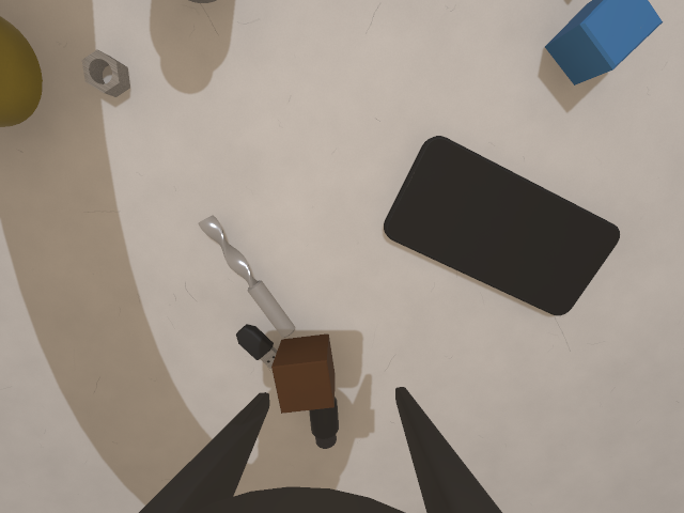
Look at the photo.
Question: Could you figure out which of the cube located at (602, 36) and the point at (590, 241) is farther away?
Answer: The point at (590, 241) is further away.

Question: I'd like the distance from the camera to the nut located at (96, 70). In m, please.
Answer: Its depth is about 0.178m.

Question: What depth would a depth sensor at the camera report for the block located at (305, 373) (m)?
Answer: 0.194m, roughly.

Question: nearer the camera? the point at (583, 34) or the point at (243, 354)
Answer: the point at (583, 34)

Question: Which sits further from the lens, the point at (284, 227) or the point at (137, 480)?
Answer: The point at (137, 480) is farther.

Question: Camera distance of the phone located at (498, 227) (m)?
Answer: Maybe 0.199m.

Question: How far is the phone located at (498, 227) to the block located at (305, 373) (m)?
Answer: That's roughly 0.157m.

